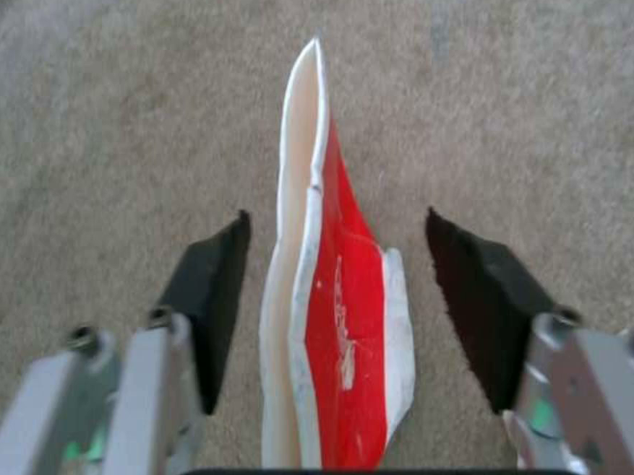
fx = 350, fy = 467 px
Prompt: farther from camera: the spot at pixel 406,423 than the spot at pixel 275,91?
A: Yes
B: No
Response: B

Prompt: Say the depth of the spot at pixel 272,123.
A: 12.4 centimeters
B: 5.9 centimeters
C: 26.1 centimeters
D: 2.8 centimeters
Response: C

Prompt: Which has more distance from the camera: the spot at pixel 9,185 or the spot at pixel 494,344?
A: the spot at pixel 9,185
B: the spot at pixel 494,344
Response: A

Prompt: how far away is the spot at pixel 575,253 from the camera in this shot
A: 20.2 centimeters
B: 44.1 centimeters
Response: A

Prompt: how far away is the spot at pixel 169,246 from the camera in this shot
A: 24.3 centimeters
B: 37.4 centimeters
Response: A

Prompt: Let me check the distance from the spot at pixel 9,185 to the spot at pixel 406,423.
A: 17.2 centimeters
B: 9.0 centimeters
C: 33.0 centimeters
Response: C

